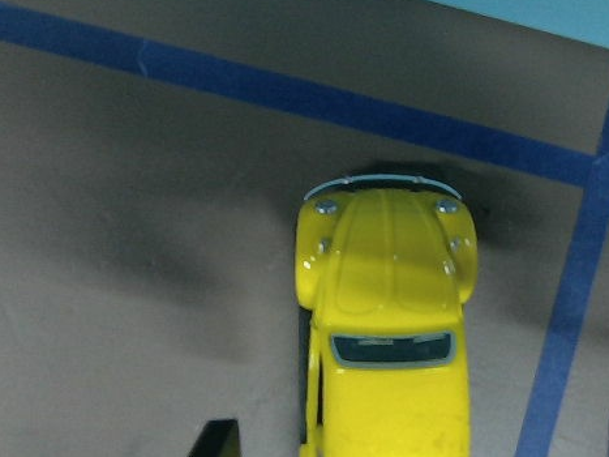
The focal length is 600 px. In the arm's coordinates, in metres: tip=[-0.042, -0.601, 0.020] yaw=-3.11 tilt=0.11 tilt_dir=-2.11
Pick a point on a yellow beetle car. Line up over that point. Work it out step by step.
Yellow beetle car: pixel (386, 381)
Going straight down, the gripper lands at: (421, 432)
Offset right in the image ≈ -0.010 m
Offset up in the image ≈ 0.019 m
Image right, in the arm's axes = (cos(yaw), sin(yaw)) = (cos(-3.11), sin(-3.11)) = (-1.000, -0.032)
Image up, in the arm's axes = (-sin(yaw), cos(yaw)) = (0.032, -1.000)
Move = offset right × image right + offset up × image up = -0.010 × (-1.000, -0.032) + 0.019 × (0.032, -1.000) = (0.011, -0.019) m
Target = tip + move = (-0.042, -0.601) + (0.011, -0.019) = (-0.031, -0.620) m
Distance to move = √(0.011² + (-0.019)²) = 0.022 m
Lined up before the move (within 0.02 m)? 0.022 ≥ 0.02, so no
